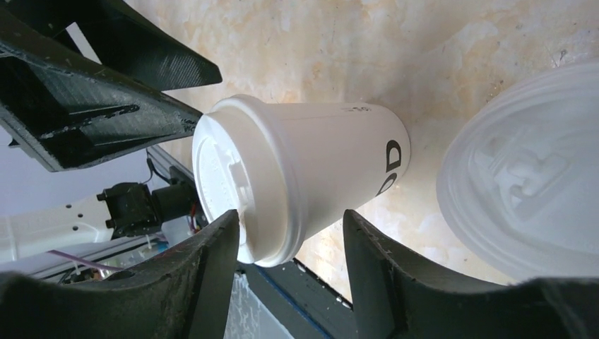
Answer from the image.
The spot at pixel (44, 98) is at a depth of 0.150 metres.
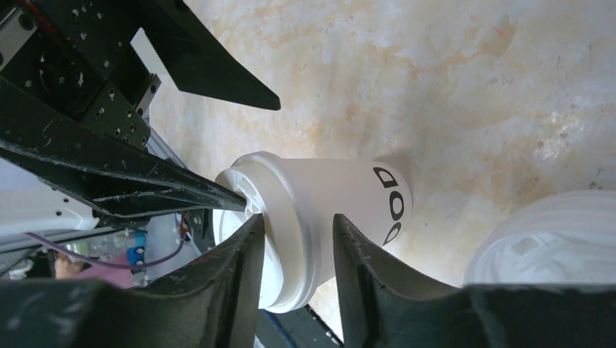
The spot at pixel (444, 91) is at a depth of 0.196 metres.
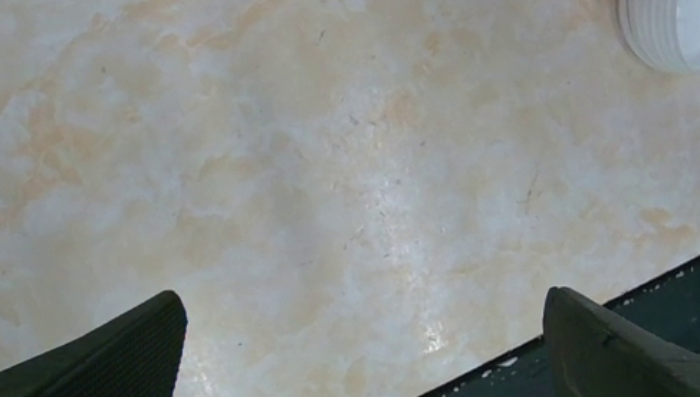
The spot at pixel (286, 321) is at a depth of 0.364 metres.
